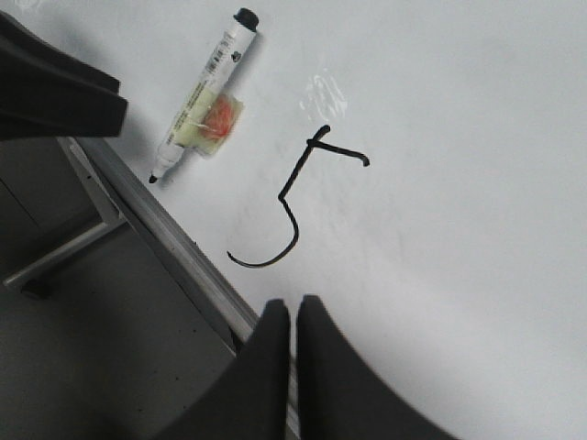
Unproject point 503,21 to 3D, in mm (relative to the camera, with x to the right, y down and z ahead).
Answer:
(95, -87, 209)

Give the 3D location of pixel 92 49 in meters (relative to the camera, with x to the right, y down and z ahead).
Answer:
(-0.174, -0.136, 0.385)

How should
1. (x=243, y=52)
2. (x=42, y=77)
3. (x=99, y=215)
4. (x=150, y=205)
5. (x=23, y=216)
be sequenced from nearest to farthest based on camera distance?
(x=42, y=77) → (x=243, y=52) → (x=150, y=205) → (x=23, y=216) → (x=99, y=215)

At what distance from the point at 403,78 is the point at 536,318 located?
133mm

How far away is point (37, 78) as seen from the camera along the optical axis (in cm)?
21.4

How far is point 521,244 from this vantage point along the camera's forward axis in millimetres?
208

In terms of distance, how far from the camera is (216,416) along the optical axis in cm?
6.5

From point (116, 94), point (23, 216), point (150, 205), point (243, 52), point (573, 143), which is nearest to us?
point (573, 143)

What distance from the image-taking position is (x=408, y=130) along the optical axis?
236 mm

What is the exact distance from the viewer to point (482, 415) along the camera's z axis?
0.719 feet

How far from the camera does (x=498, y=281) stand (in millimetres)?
214

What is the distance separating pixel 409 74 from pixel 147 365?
1.136 m

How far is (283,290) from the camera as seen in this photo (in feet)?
0.927

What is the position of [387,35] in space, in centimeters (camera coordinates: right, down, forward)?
(4.8, -9.3, 24.0)

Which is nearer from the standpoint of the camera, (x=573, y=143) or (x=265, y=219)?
(x=573, y=143)

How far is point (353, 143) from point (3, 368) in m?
1.308

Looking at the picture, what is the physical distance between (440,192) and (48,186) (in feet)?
3.594

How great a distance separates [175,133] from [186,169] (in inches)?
1.47

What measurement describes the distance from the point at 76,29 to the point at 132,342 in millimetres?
983

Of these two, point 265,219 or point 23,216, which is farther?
point 23,216

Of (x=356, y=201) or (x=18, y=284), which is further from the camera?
(x=18, y=284)

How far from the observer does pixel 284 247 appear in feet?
0.923

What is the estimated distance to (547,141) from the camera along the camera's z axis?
201 mm
